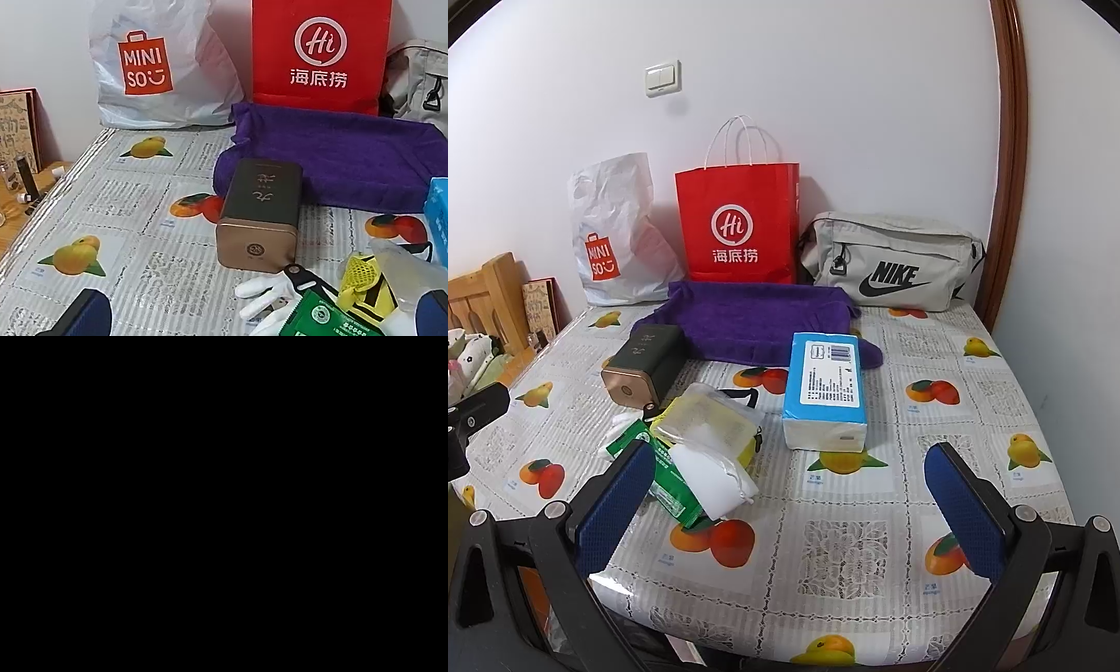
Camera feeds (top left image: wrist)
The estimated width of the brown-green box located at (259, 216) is 0.078 meters.
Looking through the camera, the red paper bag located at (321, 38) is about 0.554 meters away.
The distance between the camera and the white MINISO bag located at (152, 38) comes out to 0.489 meters.
